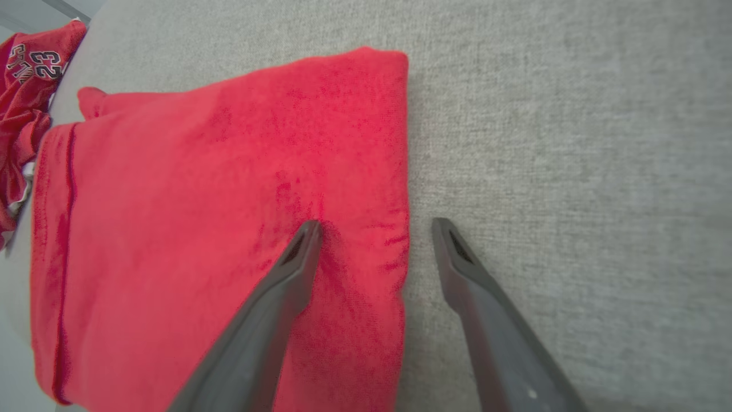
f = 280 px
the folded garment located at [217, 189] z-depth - 4.5 inches.
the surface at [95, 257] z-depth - 5.4 inches.
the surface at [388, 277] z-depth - 3.7 inches.
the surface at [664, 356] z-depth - 2.6 inches.
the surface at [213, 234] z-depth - 4.6 inches.
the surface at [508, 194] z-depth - 3.5 inches.
